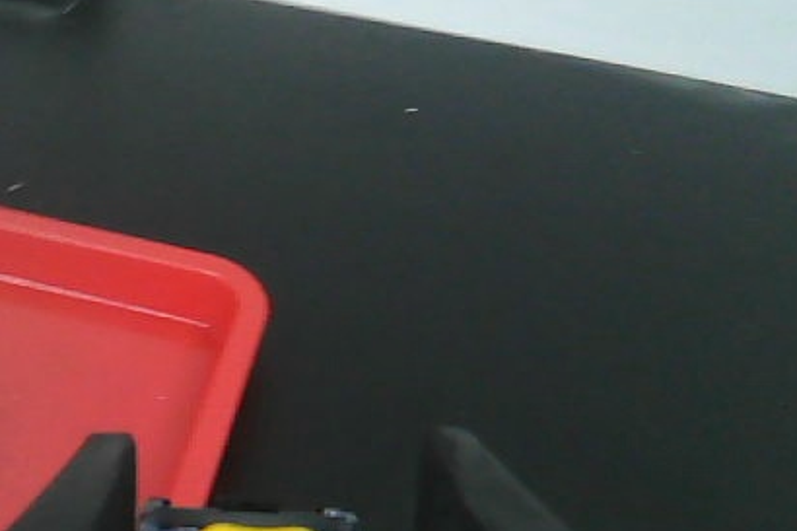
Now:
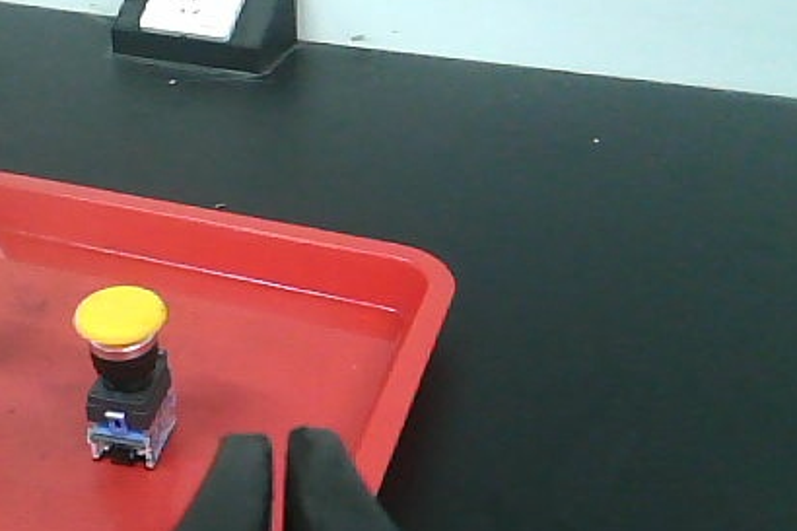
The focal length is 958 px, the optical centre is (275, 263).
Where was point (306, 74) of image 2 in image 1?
[110, 15]
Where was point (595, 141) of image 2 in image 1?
[409, 111]
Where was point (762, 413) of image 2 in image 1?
[558, 433]
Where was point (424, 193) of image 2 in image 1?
[238, 173]
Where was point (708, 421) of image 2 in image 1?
[509, 444]
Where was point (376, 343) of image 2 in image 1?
[186, 364]
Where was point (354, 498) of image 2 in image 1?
on the gripper
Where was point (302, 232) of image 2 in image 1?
[106, 238]
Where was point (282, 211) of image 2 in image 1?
[85, 195]
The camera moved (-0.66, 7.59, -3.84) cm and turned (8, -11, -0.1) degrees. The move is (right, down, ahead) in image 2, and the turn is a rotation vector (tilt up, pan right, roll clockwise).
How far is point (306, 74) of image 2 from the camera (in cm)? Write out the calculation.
Match in image 1: (110, 15)
Lens distortion: small
Corrected for the turn = (110, 15) rotated by (-8, 11, 0.1) degrees = (298, 156)
Shift in y = 156 - 74 = 82 px
Pixels from centre = 156 - 263 = -107 px
Depth = (focal length * move down - pixels from centre * move ahead) / shift = (958 * 7.59 - (-107) * (-3.84)) / 82 = (7271.22 - 410.88) / 82 = 6860.34 / 82 = 83.7 cm
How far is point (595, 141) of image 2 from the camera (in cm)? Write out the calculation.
Match in image 1: (409, 111)
Lens distortion: small
Corrected for the turn = (409, 111) rotated by (-8, 11, 0.1) degrees = (602, 243)
Shift in y = 243 - 141 = 102 px
Pixels from centre = 243 - 263 = -20 px
Depth = (focal length * move down - pixels from centre * move ahead) / shift = (958 * 7.59 - (-20) * (-3.84)) / 102 = (7271.22 - 76.8) / 102 = 7194.42 / 102 = 70.5 cm
